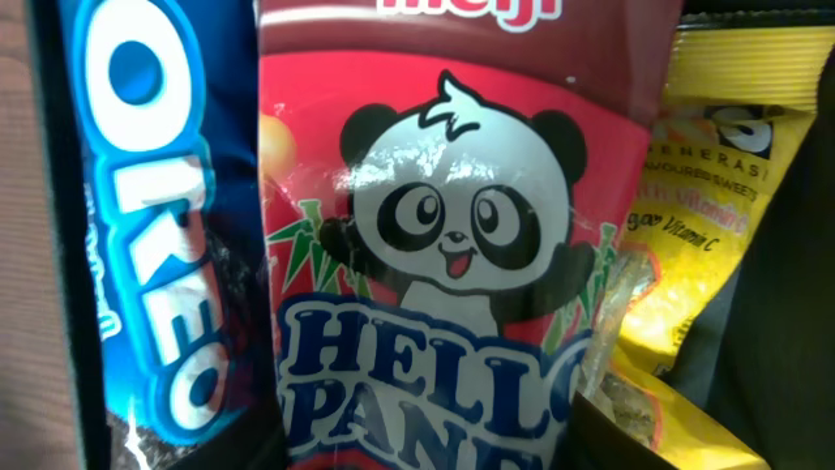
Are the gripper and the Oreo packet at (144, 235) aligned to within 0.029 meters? Nope.
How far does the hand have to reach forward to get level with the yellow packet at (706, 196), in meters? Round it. 0.05 meters ahead.
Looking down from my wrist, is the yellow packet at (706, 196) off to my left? Nope.
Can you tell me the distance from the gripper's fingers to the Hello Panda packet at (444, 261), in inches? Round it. Roughly 2 inches.
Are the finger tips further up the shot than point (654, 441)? Yep.
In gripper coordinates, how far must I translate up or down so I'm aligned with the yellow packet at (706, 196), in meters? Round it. It's 0.03 meters up in the gripper's frame.
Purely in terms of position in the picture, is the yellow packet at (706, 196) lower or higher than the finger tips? In the picture, the yellow packet at (706, 196) appears higher than the finger tips.
